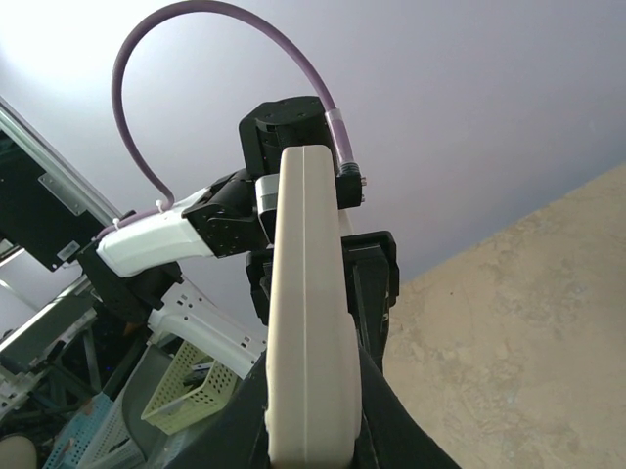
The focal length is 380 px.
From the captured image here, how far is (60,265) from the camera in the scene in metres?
0.846

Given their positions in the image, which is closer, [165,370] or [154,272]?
[154,272]

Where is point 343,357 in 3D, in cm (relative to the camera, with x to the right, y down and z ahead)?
(0.5, 2.1, 6.3)

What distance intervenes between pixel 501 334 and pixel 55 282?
154.23 inches

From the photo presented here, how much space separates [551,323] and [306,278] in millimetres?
541

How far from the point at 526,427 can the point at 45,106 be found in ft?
3.045

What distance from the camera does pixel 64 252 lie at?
848 millimetres

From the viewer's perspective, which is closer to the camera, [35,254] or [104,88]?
[104,88]

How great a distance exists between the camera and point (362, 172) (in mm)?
733

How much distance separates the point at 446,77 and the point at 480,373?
1.546 feet

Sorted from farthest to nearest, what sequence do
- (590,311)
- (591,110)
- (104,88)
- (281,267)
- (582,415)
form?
(104,88), (591,110), (590,311), (582,415), (281,267)

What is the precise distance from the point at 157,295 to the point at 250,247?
0.761 feet

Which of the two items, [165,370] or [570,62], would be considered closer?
[570,62]

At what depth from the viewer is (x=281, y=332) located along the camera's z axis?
0.066 m

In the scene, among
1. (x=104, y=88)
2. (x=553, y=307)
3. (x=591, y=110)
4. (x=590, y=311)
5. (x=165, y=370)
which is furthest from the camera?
(x=165, y=370)

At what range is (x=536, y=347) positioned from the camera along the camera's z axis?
1.597 ft

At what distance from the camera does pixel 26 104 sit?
0.723m

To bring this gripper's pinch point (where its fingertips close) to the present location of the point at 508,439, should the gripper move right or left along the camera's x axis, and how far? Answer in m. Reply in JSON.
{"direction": "right", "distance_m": 0.218}

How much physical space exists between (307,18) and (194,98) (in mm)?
244

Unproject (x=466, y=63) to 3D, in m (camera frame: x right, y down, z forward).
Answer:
(0.254, -0.280, 0.632)

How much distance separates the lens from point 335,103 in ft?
2.218

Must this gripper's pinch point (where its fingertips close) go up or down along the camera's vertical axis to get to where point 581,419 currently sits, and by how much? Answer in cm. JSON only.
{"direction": "down", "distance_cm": 16.2}

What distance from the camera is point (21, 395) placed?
2.558 meters

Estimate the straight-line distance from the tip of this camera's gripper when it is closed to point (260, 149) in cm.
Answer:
22.9

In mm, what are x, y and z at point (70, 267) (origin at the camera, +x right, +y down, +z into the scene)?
(-544, 78, 852)

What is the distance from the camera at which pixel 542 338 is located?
49.1 cm

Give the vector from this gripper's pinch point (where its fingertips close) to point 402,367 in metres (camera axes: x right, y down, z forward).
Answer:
(0.141, 0.182, 0.512)
